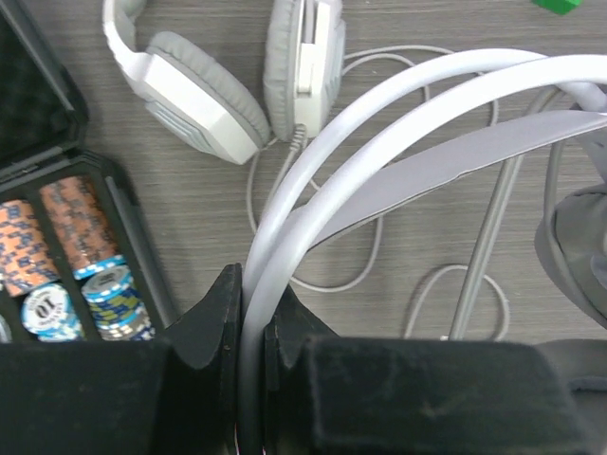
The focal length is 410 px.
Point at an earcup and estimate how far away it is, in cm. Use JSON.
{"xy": [170, 46], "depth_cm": 27.6}
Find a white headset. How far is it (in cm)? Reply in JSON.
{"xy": [194, 95], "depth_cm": 27.3}
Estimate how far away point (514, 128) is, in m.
0.127
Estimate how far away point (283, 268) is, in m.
0.099
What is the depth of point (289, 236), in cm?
10.0
